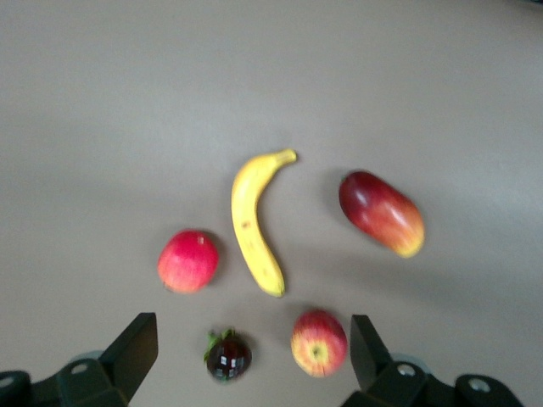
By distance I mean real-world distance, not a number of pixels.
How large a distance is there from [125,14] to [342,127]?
1.081ft

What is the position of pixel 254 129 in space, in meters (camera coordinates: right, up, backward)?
(-0.025, 0.103, -0.436)

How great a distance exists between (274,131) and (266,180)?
69 mm

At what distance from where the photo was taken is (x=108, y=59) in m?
0.452

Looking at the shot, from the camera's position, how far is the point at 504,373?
42.4cm

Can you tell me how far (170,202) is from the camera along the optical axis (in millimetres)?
462

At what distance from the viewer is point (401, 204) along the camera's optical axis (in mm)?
375

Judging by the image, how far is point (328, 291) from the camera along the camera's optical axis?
445 mm

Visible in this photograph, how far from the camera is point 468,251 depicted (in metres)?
0.415

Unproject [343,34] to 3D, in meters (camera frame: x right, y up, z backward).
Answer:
(0.086, 0.215, -0.407)

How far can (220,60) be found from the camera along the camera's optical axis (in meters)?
0.431

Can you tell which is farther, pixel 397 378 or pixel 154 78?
pixel 154 78

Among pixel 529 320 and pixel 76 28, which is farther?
pixel 76 28

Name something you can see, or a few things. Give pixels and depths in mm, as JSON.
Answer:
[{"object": "banana", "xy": [253, 222], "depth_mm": 414}]

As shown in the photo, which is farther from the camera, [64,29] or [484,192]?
[64,29]

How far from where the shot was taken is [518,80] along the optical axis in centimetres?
38.6

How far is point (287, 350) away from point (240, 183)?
245mm

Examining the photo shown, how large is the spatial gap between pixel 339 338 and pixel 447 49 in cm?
37.1
